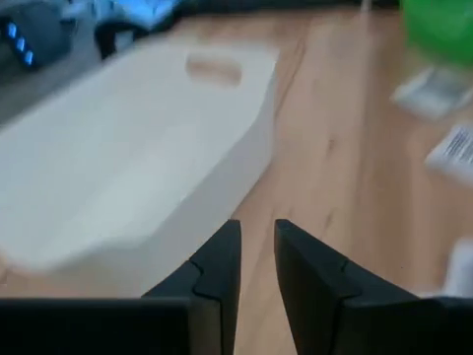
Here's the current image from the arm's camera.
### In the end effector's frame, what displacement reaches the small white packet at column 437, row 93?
18.1 cm right, 3.1 cm up, 20.7 cm forward

